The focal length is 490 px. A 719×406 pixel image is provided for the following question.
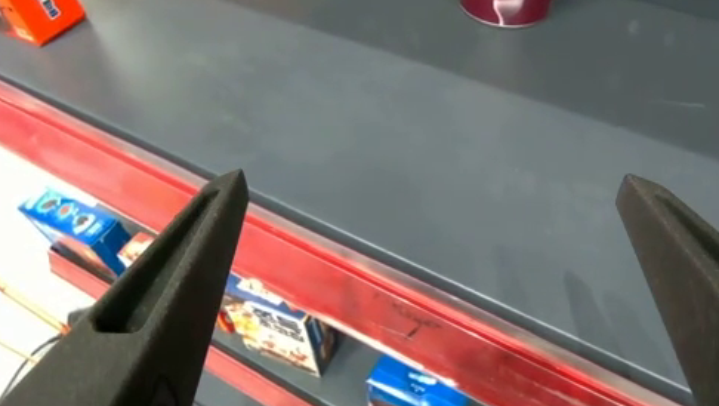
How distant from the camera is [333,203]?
260mm

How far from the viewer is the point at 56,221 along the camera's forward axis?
0.601 meters

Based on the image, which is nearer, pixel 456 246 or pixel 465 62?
pixel 456 246

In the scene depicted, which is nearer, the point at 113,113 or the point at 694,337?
the point at 694,337

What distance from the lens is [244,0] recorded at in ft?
1.206

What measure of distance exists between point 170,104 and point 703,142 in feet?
1.077

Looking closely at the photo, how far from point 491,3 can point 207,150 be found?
0.731ft

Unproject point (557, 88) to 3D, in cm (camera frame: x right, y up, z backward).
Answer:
(13.3, 7.7, -31.6)

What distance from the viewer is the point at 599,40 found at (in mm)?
345

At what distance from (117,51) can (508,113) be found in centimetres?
25.8

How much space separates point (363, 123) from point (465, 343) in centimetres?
14.1

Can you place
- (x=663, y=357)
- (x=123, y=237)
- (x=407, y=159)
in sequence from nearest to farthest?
(x=663, y=357)
(x=407, y=159)
(x=123, y=237)

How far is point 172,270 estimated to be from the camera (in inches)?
3.68

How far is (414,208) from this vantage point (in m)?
0.260

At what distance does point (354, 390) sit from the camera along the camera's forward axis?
565 millimetres

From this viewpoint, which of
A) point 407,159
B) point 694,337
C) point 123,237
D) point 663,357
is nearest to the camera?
point 694,337

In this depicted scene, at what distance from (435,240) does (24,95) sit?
0.263m

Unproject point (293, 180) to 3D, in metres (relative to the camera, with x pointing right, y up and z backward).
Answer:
(-0.035, 0.012, -0.268)

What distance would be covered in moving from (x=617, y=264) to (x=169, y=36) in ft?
1.033

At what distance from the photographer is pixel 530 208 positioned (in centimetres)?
26.0

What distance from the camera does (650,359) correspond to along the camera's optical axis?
20.9 centimetres

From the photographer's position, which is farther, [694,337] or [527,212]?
[527,212]

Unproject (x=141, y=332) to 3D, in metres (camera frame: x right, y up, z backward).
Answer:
(-0.033, -0.020, -0.078)
